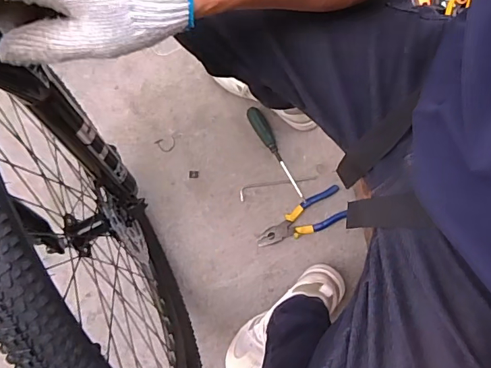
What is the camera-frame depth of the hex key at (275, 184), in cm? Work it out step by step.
Edge pixels: (240, 200), (316, 176)
Actual size across the view: about 16.9 cm
Apparent size = sqrt((316 - 240)^2 + (200 - 176)^2) = 80 px
Focal length: about 440 px
Distance = focal length * actual size / apparent size = 440 * 16.9 / 80 = 92.9 cm
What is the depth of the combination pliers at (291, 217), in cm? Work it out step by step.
Edge pixels: (260, 247), (338, 185)
Actual size across the view: about 20.5 cm
Apparent size = sqrt((338 - 260)^2 + (247 - 185)^2) = 100 px
Distance = focal length * actual size / apparent size = 440 * 20.5 / 100 = 90.2 cm
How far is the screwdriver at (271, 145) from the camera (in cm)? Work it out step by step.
Edge pixels: (246, 110), (303, 196)
Actual size across the view: about 21.8 cm
Apparent size = sqrt((303 - 246)^2 + (196 - 110)^2) = 103 px
Distance = focal length * actual size / apparent size = 440 * 21.8 / 103 = 93.1 cm
